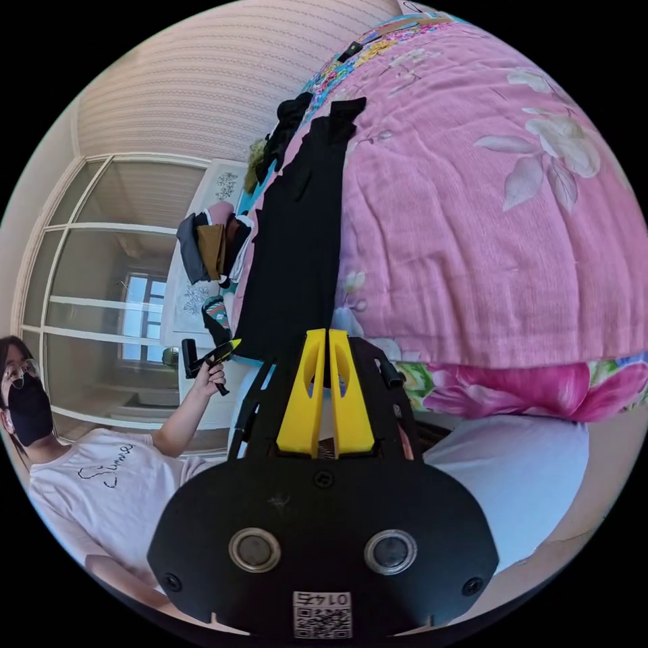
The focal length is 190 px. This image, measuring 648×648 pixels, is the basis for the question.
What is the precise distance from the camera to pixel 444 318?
0.139 meters

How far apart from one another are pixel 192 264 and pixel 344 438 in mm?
1031

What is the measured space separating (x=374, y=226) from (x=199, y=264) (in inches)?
34.19

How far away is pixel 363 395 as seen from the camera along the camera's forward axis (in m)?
0.075

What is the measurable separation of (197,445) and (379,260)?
7.757 feet

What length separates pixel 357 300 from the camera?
219 mm

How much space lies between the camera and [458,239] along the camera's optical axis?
11.9 cm

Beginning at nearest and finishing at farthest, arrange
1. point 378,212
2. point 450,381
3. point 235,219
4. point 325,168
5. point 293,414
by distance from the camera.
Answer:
point 293,414
point 450,381
point 378,212
point 325,168
point 235,219

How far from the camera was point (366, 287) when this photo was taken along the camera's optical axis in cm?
20.8

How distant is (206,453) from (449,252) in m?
2.231

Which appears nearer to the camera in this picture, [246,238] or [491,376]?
[491,376]

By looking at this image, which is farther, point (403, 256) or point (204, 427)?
point (204, 427)

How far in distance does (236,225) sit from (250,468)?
103.3 centimetres

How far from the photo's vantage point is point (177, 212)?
4.511 ft

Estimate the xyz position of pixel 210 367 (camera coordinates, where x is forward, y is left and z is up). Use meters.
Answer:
(0.444, 0.301, -0.099)

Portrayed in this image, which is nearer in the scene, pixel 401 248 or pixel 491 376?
pixel 491 376

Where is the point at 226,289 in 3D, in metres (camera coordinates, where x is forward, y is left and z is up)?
(1.029, 0.585, 0.238)

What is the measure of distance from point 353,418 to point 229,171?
8.219 feet

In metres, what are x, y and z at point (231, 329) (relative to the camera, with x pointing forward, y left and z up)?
(0.937, 0.492, 0.005)

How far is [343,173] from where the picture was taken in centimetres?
24.3

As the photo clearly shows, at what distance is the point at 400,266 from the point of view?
0.560ft

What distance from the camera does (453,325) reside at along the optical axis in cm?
13.3

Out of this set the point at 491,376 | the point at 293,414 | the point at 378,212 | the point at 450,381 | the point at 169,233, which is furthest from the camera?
the point at 169,233
